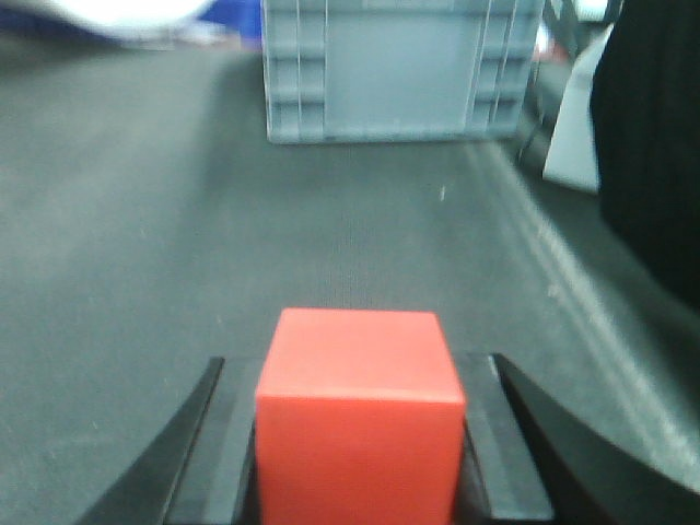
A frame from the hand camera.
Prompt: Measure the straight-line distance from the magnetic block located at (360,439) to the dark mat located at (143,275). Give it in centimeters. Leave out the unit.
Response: 47.3

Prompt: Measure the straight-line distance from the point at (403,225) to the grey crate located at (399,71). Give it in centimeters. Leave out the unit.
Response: 27.2

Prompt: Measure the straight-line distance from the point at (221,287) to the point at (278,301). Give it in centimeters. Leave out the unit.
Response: 5.8

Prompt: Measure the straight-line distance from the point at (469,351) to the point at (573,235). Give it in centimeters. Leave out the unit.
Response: 24.0

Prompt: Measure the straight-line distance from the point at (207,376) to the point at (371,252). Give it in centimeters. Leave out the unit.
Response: 46.6

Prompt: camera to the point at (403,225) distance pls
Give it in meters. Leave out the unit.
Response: 0.615

